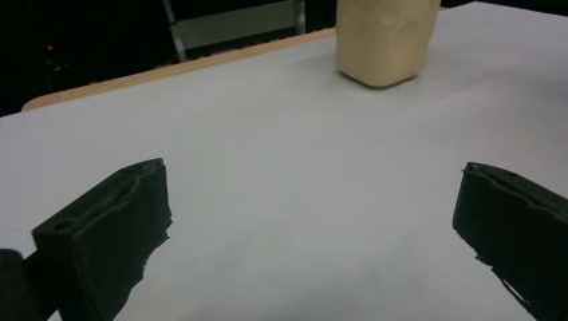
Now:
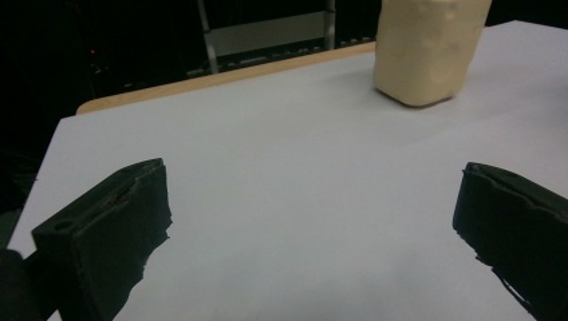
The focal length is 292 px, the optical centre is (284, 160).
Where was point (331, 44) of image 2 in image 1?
[302, 33]
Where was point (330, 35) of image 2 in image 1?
[300, 24]
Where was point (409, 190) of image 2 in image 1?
[371, 170]
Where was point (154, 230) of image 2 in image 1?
on the gripper
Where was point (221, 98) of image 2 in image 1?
[181, 87]
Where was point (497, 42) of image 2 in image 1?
[458, 22]
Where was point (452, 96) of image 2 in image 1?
[414, 76]
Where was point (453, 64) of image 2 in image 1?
[413, 43]
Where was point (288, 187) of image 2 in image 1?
[248, 175]
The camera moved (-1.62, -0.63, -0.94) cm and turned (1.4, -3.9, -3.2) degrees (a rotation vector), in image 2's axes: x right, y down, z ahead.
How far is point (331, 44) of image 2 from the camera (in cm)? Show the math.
Same point in image 1: (302, 33)
Lens distortion: small
Corrected for the turn = (302, 33) rotated by (-1.4, 3.9, 3.2) degrees = (329, 42)
Parallax in x = 329 − 331 = -2 px, too small to triangulate
Depth by eye ≈ 180.3 cm
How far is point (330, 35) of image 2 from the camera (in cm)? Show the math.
Same point in image 1: (300, 24)
Lens distortion: small
Corrected for the turn = (300, 24) rotated by (-1.4, 3.9, 3.2) degrees = (327, 33)
Parallax in x = 327 − 330 = -3 px, too small to triangulate
Depth by eye ≈ 177.1 cm
